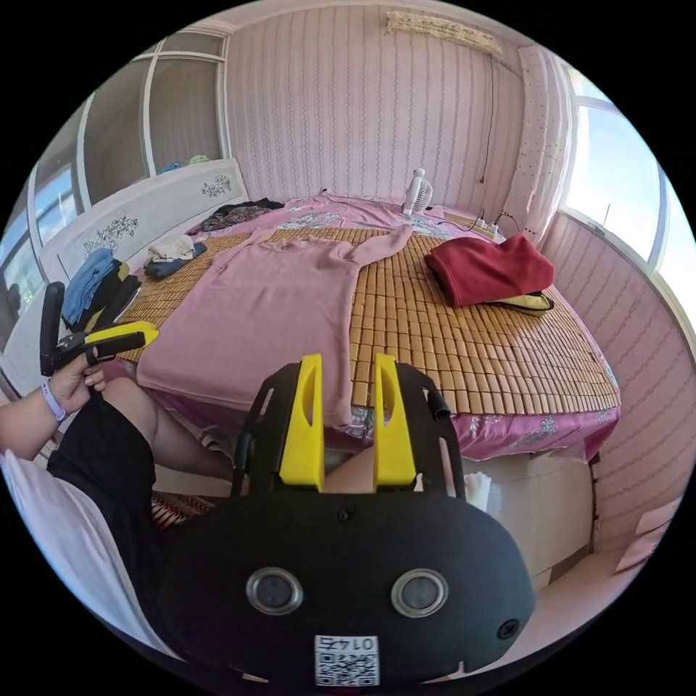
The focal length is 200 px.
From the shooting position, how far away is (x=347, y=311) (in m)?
0.381

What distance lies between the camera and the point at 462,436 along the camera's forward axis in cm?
27.7

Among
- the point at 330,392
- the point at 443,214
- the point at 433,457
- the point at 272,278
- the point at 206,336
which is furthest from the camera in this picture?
the point at 443,214

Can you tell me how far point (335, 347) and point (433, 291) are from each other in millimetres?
301

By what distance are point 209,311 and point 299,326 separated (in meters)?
0.245

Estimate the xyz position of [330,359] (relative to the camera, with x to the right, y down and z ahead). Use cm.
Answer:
(-2.9, 0.7, 31.7)

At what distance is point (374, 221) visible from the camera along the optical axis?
0.861 m

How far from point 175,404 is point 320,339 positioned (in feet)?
1.265

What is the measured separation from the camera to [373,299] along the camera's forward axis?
0.433 metres

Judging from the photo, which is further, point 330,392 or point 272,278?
point 272,278

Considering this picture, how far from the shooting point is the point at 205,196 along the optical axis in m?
1.057

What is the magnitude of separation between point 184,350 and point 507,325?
711 mm

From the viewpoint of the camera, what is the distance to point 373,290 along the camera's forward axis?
454 mm

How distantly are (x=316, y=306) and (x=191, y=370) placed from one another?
0.910 ft

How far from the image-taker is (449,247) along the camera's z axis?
0.455 m

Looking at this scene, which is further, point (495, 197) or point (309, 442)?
point (495, 197)

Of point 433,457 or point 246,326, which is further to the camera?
point 246,326

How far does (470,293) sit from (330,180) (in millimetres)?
1780

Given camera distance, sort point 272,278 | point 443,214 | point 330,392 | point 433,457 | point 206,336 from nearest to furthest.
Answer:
point 433,457 < point 330,392 < point 206,336 < point 272,278 < point 443,214

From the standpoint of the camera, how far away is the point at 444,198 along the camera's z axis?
1334 millimetres

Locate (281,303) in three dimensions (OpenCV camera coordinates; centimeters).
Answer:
(-14.4, -11.0, 41.4)

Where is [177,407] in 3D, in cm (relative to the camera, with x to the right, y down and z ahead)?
(-40.8, 12.4, 37.2)

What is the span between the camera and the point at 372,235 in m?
0.713
